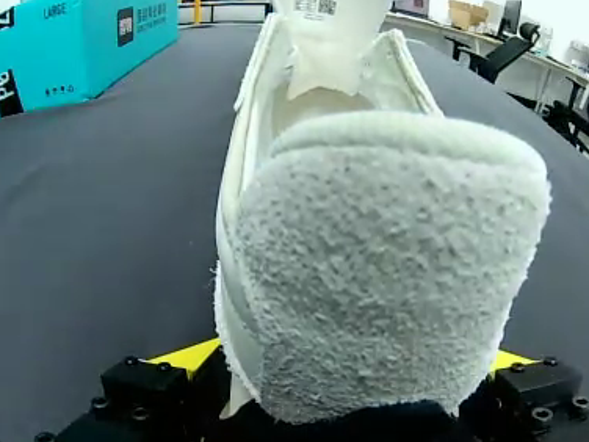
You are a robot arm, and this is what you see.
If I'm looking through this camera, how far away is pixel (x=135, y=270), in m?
0.161 m

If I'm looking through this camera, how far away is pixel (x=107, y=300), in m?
0.145 m

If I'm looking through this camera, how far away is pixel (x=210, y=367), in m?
0.086 m

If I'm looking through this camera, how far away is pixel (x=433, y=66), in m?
0.578 m

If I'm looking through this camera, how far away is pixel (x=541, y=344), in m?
0.130 m

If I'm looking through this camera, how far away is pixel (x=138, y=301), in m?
0.147 m

